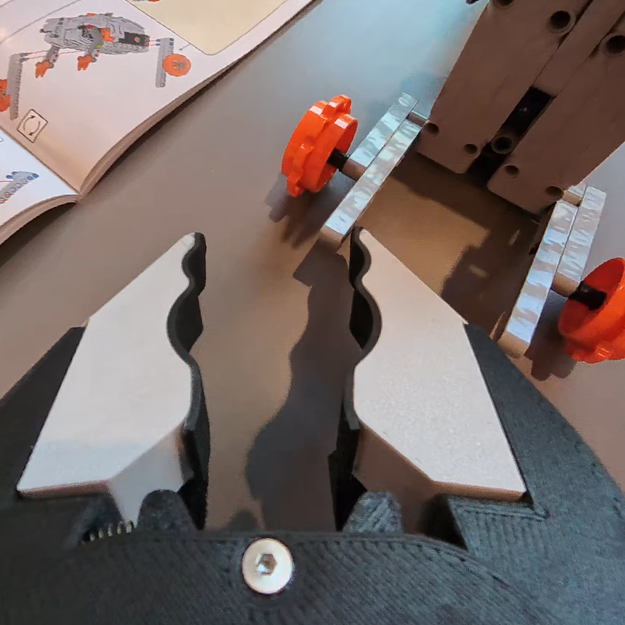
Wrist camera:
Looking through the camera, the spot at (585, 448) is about 2.9 in away.
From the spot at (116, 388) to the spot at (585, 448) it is 3.1 in.
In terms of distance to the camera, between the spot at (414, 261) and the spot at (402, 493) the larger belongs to the spot at (414, 261).
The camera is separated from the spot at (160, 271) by 4.2 in.
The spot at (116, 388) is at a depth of 3.0 in.
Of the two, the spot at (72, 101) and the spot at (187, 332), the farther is the spot at (72, 101).
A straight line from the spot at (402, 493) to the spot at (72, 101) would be 7.5 in long.
